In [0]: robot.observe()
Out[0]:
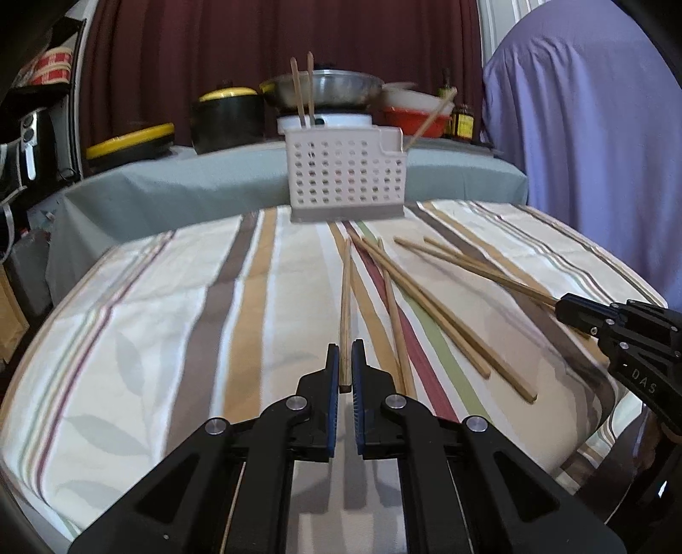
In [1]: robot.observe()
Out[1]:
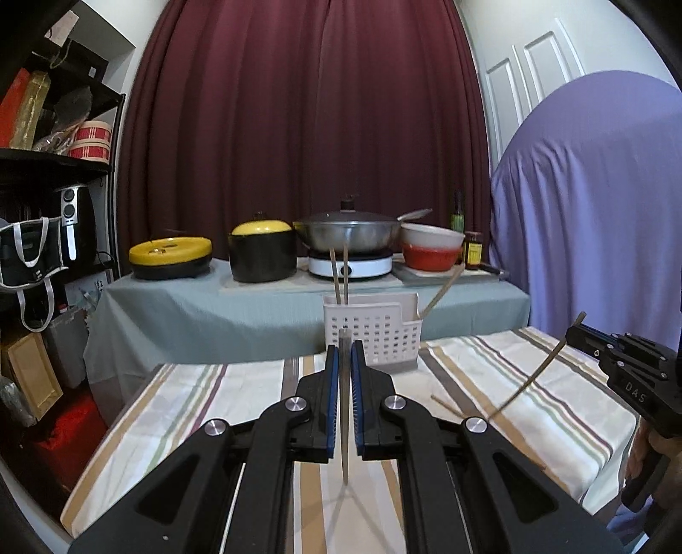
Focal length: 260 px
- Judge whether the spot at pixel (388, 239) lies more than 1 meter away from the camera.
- No.
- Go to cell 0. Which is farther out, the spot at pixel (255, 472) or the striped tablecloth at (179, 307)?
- The striped tablecloth at (179, 307).
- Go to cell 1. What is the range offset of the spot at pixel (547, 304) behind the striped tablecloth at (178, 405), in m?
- 0.340 meters.
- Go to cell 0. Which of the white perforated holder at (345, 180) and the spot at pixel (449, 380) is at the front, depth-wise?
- The spot at pixel (449, 380).
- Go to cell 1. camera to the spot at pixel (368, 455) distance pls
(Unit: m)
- 0.067 meters.
